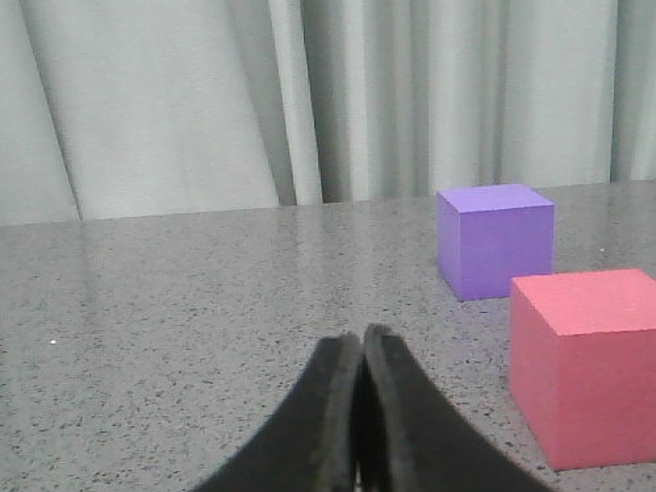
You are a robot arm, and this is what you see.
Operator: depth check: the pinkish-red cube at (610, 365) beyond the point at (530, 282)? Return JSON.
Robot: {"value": false}
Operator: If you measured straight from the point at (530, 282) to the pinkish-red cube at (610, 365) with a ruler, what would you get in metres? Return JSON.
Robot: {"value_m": 0.056}
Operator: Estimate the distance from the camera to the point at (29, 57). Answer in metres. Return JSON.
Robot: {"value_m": 0.606}
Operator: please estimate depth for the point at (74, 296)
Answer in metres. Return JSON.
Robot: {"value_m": 0.466}
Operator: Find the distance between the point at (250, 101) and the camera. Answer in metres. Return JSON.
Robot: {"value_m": 0.632}
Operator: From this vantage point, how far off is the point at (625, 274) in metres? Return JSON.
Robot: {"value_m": 0.283}
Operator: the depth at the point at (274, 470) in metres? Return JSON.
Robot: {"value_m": 0.070}
